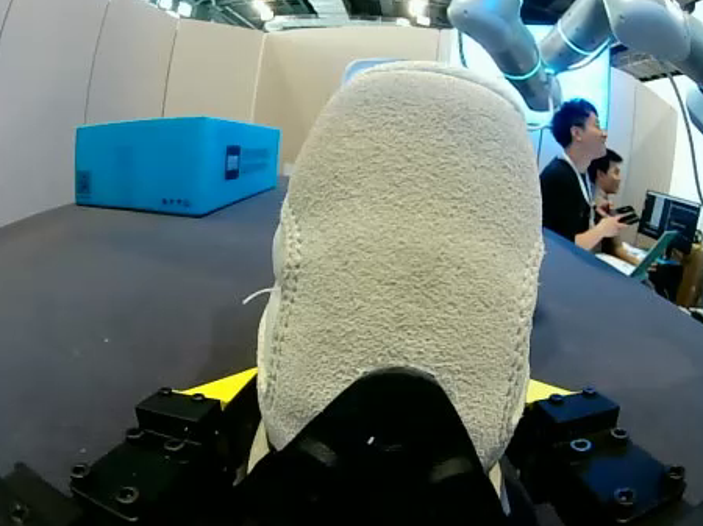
Prompt: More than 1.6 ft between the camera and the surface at column 167, row 284?
Response: No

Prompt: Find the distance between the surface at column 585, row 252 and the camera. Tell me briefly.
Response: Somewhere near 1.6 ft.

Prompt: Give me the range from the camera to the surface at column 564, row 191. Tell me briefly.
Response: Maybe 3.6 ft.

Prompt: Estimate the camera's range to the surface at column 272, row 122. Tell me briefly.
Response: 8.3 ft or so.

